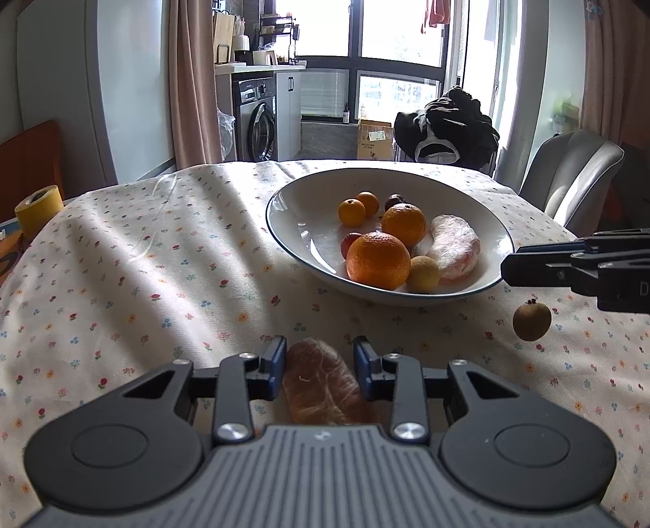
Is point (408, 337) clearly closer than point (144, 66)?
Yes

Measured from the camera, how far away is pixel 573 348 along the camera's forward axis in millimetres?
170

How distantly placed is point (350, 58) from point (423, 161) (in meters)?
1.79

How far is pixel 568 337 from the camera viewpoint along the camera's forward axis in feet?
0.58

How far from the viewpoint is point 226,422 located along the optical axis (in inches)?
2.45

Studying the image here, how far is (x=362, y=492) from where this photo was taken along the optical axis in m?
0.04

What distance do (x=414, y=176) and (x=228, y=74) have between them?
1385mm

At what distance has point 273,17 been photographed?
1.96 metres

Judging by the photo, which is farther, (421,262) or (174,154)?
(174,154)

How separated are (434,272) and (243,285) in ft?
0.45

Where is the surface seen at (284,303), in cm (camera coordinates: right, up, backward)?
(-2.4, -2.2, -20.2)

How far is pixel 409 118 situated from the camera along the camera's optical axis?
3.531 feet

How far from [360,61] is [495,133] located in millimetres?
1758

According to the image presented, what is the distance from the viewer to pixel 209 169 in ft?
1.27

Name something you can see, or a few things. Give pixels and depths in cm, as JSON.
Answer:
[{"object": "wrapped fruit segment", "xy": [325, 386], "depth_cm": 12.4}, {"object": "desk", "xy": [122, 284], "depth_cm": 19.7}]

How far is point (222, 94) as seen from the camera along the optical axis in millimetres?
1277

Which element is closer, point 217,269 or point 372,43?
point 217,269

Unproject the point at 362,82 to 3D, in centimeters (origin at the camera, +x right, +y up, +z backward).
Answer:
(37.7, 171.3, -234.2)
